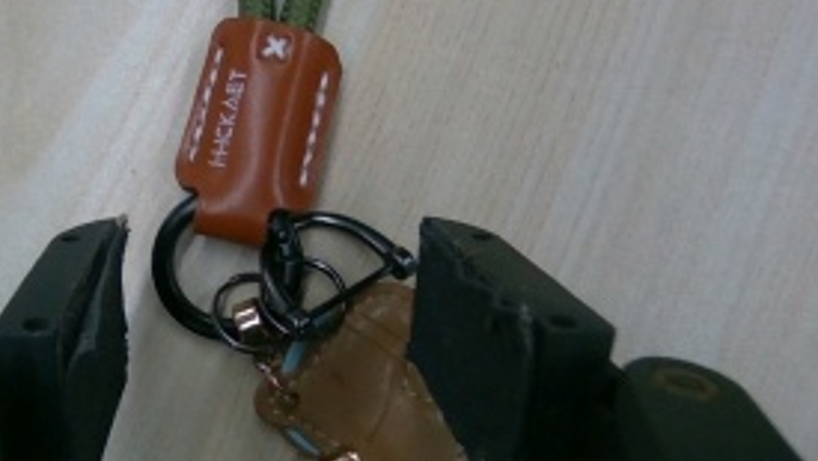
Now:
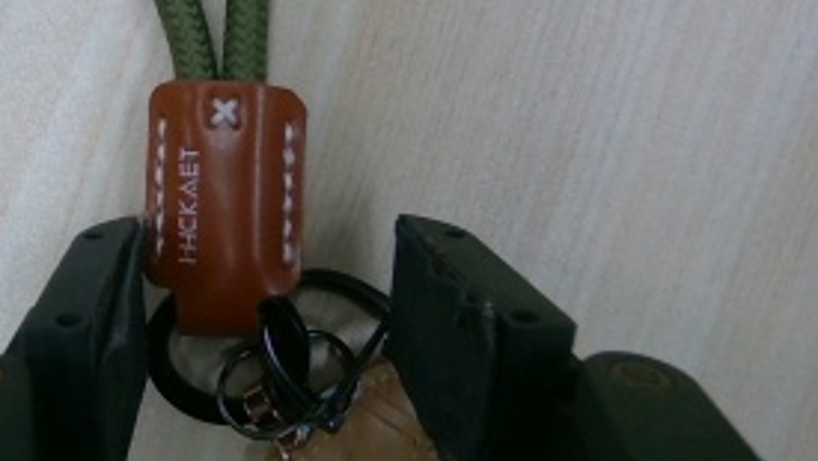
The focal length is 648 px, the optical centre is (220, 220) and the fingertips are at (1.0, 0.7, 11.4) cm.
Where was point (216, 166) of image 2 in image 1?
[258, 88]
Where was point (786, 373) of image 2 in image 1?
out of view
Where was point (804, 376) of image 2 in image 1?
out of view
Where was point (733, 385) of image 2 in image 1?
[761, 365]
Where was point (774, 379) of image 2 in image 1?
[809, 367]
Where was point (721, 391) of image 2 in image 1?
[749, 371]
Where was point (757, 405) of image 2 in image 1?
[789, 396]
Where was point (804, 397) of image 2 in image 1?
out of view
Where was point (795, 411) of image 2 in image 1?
out of view
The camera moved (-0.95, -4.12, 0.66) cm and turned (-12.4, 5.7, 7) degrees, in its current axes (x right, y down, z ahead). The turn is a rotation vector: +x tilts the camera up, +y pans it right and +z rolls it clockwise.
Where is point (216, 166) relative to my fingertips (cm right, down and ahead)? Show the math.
In image 1: (258, 88)
Lens distortion: small
Without the rotation = (258, 88) rotated by (12.4, -5.7, -7) degrees = (167, -67)
Parallax in y = -67 − 166 = -233 px
Pixels from centre = -67 − 220 = -287 px
Depth = (focal length × move down − pixels from centre × move ahead) / parallax = (648 × (-4.12) − (-287) × 0.66) / (-233) = (-2669.76 − (-189.42)) / (-233) = -2480.34 / (-233) = 10.6 cm
Right of the camera = (x − centre x) × depth / focal length = (216 − 220) × 10.6 / 648 = -0.1 cm
Down from the camera = (y − centre y) × depth / focal length = (166 − 220) × 10.6 / 648 = -0.9 cm
Offset = (right, down, depth) − fingertips = (-0.1, -0.9, 10.6) − (1.0, 0.7, 11.4) = (-1.1, -1.6, -0.8) cm
Between the fingers? maybe
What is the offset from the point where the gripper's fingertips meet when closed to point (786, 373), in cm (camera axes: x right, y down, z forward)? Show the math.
In image 1: out of view, so can't triangulate
Depth by eye ≈ 11.9 cm
Right of the camera = (x − centre x) × depth / focal length = (786 − 220) × 11.9 / 648 = 10.4 cm
Down from the camera = (y − centre y) × depth / focal length = (373 − 220) × 11.9 / 648 = 2.8 cm
Offset = (right, down, depth) − fingertips = (10.4, 2.8, 11.9) − (1.0, 0.7, 11.4) = (9.4, 2.1, 0.5) cm
Between the fingers? no
